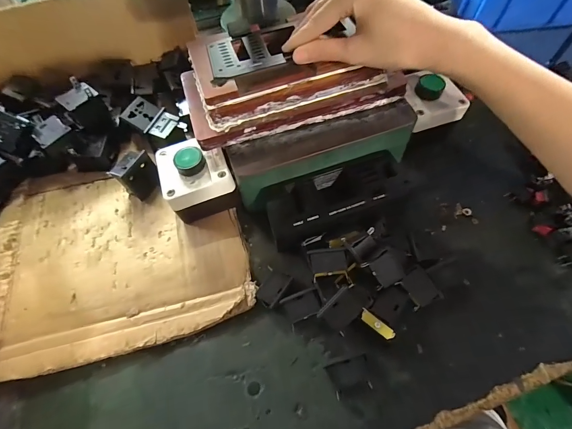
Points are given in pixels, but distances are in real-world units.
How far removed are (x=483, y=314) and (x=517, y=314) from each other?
30 millimetres

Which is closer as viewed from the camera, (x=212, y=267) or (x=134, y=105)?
(x=212, y=267)

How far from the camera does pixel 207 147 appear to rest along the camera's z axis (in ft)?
0.991

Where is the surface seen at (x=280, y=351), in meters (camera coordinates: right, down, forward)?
(-0.005, 0.122, 0.279)

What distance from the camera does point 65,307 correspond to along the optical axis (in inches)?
11.84

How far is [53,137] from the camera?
1.142 feet

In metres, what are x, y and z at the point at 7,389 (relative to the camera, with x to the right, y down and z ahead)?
(-0.241, 0.151, 0.272)

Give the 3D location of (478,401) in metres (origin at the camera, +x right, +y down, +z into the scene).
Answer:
(0.155, 0.151, 0.254)

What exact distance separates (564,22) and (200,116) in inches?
14.46

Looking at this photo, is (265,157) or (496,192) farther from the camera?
(496,192)

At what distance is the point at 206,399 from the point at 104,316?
125 mm

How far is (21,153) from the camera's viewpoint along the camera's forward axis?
0.352m

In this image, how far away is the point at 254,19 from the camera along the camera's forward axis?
40.0 cm

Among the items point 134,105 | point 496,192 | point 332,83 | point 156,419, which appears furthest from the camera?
point 134,105

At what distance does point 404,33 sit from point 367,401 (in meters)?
0.290

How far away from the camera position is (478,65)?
229 mm

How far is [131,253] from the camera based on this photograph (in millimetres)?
328

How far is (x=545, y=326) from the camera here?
278mm

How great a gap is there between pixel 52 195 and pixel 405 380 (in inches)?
16.46

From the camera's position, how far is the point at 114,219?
1.142 ft

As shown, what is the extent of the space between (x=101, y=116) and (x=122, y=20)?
134 millimetres

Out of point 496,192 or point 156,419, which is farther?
point 496,192

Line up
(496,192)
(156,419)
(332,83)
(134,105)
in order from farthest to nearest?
(134,105) → (496,192) → (332,83) → (156,419)
